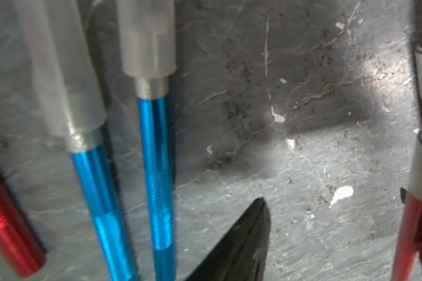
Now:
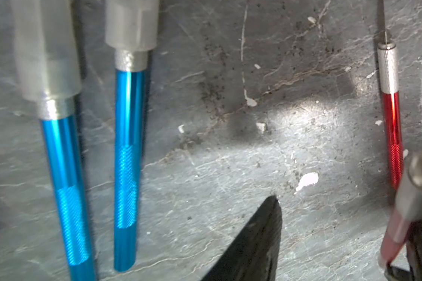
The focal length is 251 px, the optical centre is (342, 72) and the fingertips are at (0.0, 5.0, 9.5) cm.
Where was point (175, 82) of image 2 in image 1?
[199, 103]
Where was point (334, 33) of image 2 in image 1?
[365, 38]
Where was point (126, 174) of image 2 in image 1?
[158, 200]
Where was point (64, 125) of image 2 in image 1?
[93, 156]
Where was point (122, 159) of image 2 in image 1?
[152, 186]
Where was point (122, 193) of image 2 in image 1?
[156, 218]
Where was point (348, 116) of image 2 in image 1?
[383, 126]
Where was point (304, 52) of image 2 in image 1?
[333, 61]
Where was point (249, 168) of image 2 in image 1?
[281, 184]
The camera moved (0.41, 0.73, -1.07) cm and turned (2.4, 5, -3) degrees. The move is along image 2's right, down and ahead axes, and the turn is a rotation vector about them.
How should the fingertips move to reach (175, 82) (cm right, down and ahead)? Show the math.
Same point in image 1: (199, 103)
Lens distortion: small
Without the rotation = (199, 103) rotated by (-2.4, -5, 3) degrees = (166, 107)
Disparity in y = 107 - 82 = 25 px
Pixels from centre = 107 - 72 = 35 px
Depth = (focal length × move down - pixels from centre × move ahead) / disparity = (251 × 0.73 - 35 × (-1.07)) / 25 = (183.23 - (-37.45)) / 25 = 220.68 / 25 = 8.8 cm
Right of the camera = (x - centre x) × depth / focal length = (175 - 342) × 8.8 / 251 = -5.9 cm
Down from the camera = (y - centre y) × depth / focal length = (82 - 72) × 8.8 / 251 = 0.4 cm
Offset = (right, down, depth) - fingertips = (-5.9, 0.4, 8.8) - (0.0, 5.0, 9.5) = (-5.9, -4.6, -0.7) cm
Would the fingertips close on that exact spot? no
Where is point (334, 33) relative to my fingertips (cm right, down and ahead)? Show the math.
Same point in image 1: (365, 38)
Lens distortion: small
Without the rotation = (365, 38) rotated by (-2.4, -5, 3) degrees = (344, 49)
Disparity in y = 49 - 33 = 16 px
Pixels from centre = 49 - 72 = -23 px
Depth = (focal length × move down - pixels from centre × move ahead) / disparity = (251 × 0.73 - (-23) × (-1.07)) / 16 = (183.23 - 24.61) / 16 = 158.62 / 16 = 9.9 cm
Right of the camera = (x - centre x) × depth / focal length = (334 - 342) × 9.9 / 251 = -0.3 cm
Down from the camera = (y - centre y) × depth / focal length = (33 - 72) × 9.9 / 251 = -1.5 cm
Offset = (right, down, depth) - fingertips = (-0.3, -1.5, 9.9) - (0.0, 5.0, 9.5) = (-0.3, -6.5, 0.4) cm
Would the fingertips close on that exact spot? no
